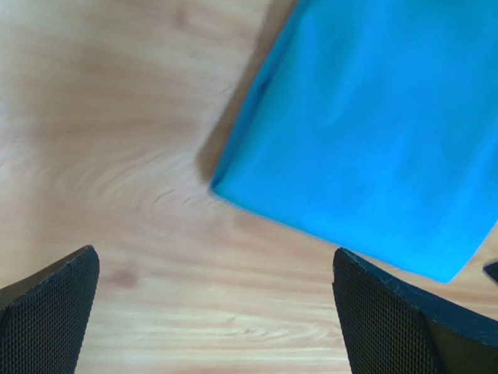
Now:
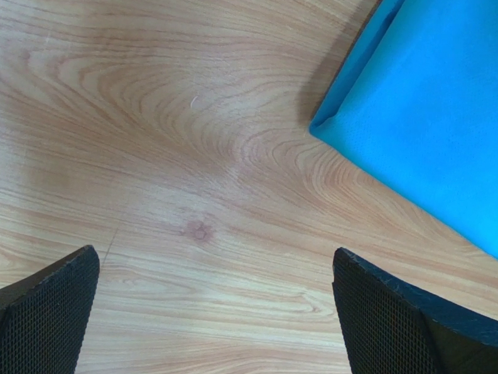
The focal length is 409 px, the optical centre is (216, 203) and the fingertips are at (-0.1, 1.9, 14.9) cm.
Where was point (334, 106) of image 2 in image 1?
[225, 166]
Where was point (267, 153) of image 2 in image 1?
[176, 209]
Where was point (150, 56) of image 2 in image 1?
[55, 144]
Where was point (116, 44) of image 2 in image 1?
[23, 139]
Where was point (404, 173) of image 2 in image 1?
[303, 215]
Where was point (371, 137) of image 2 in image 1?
[264, 191]
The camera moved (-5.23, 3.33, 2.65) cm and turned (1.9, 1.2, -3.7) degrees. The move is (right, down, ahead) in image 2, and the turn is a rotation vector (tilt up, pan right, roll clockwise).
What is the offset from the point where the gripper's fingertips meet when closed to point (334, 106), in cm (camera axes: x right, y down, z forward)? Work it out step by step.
Same point in image 1: (225, 166)
Lens distortion: small
Corrected for the turn = (225, 166) rotated by (-1.9, -1.2, 3.7) degrees = (218, 180)
Parallax in x = 218 - 334 = -116 px
Pixels from centre = 218 - 216 = 2 px
Depth = (focal length * move right - pixels from centre * move ahead) / parallax = (409 * (-5.23) - 2 * 2.65) / (-116) = (-2139.07 - 5.3) / (-116) = -2144.37 / (-116) = 18.5 cm
Right of the camera = (x - centre x) * depth / focal length = (334 - 216) * 18.5 / 409 = 5.3 cm
Down from the camera = (y - centre y) * depth / focal length = (106 - 203) * 18.5 / 409 = -4.4 cm
From the fingertips = (right, down, depth) - fingertips = (5.3, -4.4, 18.5) - (-0.1, 1.9, 14.9) = (5.4, -6.3, 3.6) cm
Between the fingers? no
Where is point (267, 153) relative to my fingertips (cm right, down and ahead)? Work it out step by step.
Same point in image 1: (176, 209)
Lens distortion: small
Corrected for the turn = (176, 209) rotated by (-1.9, -1.2, 3.7) degrees = (167, 220)
Parallax in x = 167 - 267 = -100 px
Pixels from centre = 167 - 216 = -49 px
Depth = (focal length * move right - pixels from centre * move ahead) / parallax = (409 * (-5.23) - (-49) * 2.65) / (-100) = (-2139.07 - (-129.85)) / (-100) = -2009.22 / (-100) = 20.1 cm
Right of the camera = (x - centre x) * depth / focal length = (267 - 216) * 20.1 / 409 = 2.5 cm
Down from the camera = (y - centre y) * depth / focal length = (153 - 203) * 20.1 / 409 = -2.5 cm
From the fingertips = (right, down, depth) - fingertips = (2.5, -2.5, 20.1) - (-0.1, 1.9, 14.9) = (2.6, -4.4, 5.2) cm
Between the fingers? no
